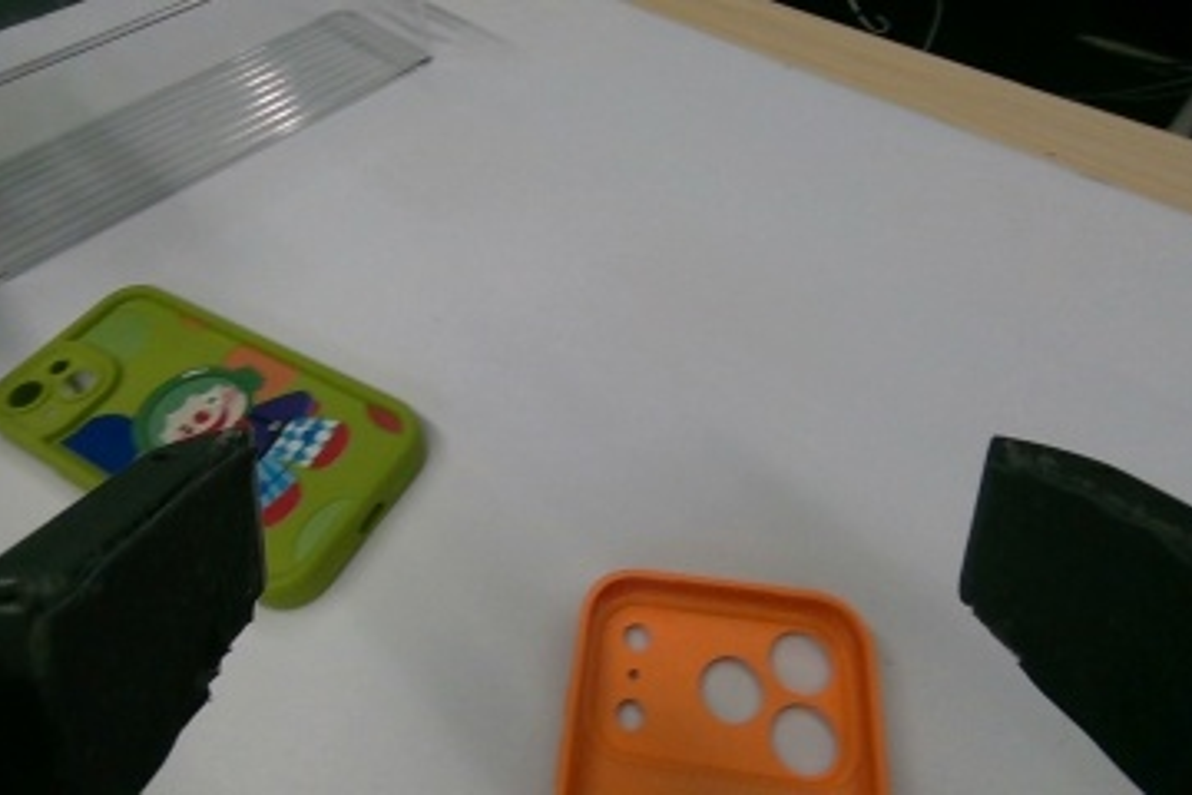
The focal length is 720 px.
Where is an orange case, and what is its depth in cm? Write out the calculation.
Location: (653, 743)
Opposite edges: (571, 684), (875, 684)
Size in pixels = 875 − 571 = 304 px
Physical size ≈ 7.7 cm
Distance from the camera = focal length × physical size ÷ size in pixels = 720 × 7.7 ÷ 304 = 18.2 cm
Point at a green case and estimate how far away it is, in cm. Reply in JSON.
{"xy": [157, 372], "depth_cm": 25.7}
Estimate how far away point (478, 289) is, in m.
0.288
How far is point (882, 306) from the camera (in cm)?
26.8
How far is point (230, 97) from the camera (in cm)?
38.8
